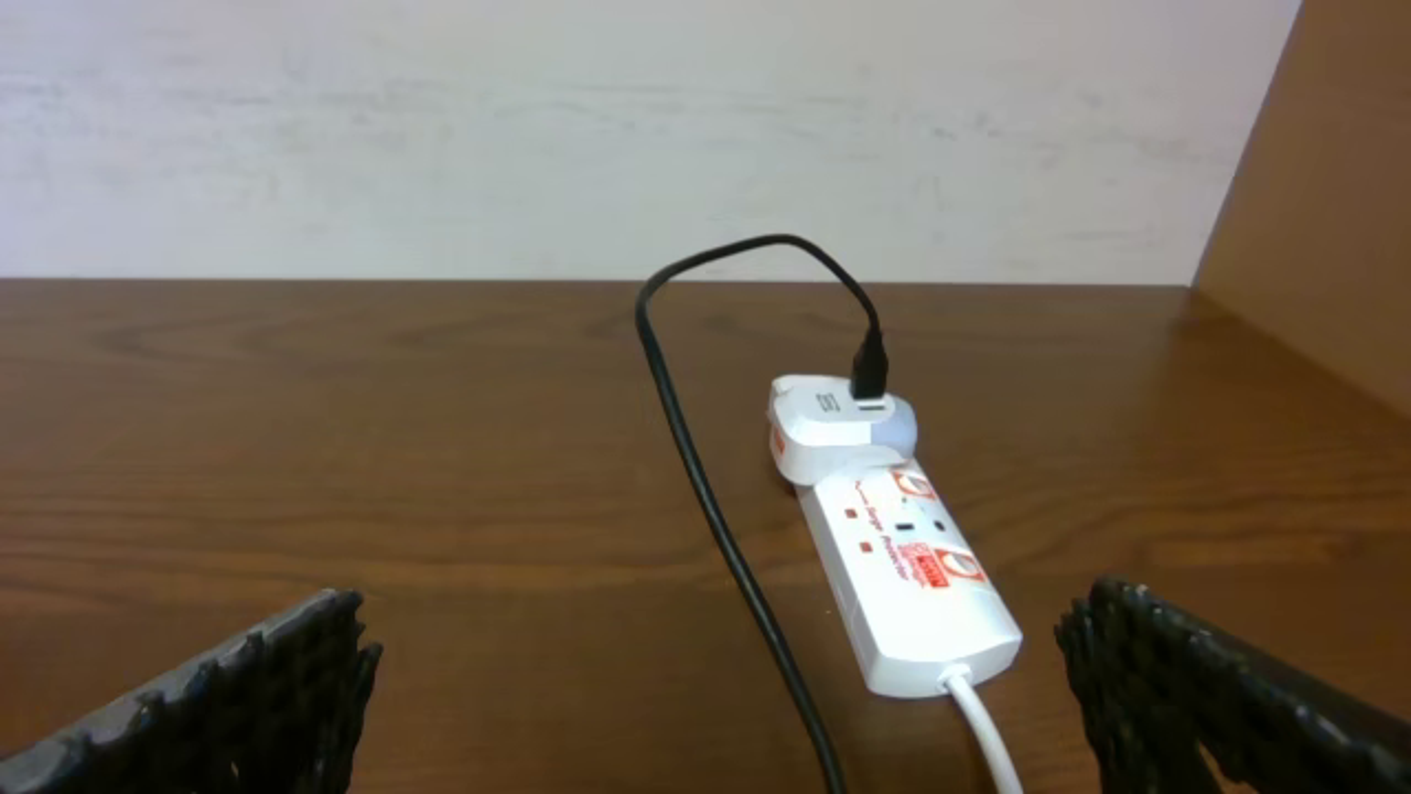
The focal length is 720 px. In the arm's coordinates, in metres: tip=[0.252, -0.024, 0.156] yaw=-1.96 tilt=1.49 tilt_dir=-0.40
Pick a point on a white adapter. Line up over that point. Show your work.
White adapter: at (836, 417)
Going straight down, the gripper lands: below the image
Error right in the image: about 0.070 m
Error up in the image: about 0.233 m
Image right, in the arm's axes = (cos(yaw), sin(yaw)) = (cos(-1.96), sin(-1.96)) = (-0.379, -0.925)
Image up, in the arm's axes = (-sin(yaw), cos(yaw)) = (0.925, -0.379)
Move = error right * image right + error up * image up = 0.070 * (-0.379, -0.925) + 0.233 * (0.925, -0.379) = (0.189, -0.153) m
New position = tip + move = (0.252, -0.024) + (0.189, -0.153) = (0.441, -0.177) m
Distance to move = sqrt(0.189^2 + (-0.153)^2) = 0.243 m
Lined up before the move (within 0.02 m)? 0.243 >= 0.02, so no
